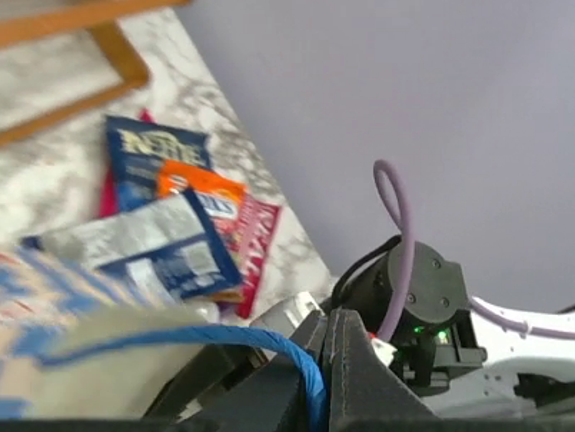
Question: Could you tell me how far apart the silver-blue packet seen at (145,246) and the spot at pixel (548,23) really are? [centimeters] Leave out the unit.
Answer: 60.1

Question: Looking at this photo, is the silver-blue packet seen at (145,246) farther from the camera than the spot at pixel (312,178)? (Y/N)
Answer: N

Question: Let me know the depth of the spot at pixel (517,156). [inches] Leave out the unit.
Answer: 32.5

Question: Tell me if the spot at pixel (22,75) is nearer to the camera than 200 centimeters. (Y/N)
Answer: Y

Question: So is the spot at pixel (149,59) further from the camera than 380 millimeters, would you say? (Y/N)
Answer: Y

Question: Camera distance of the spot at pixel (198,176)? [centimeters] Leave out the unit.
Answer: 73.2

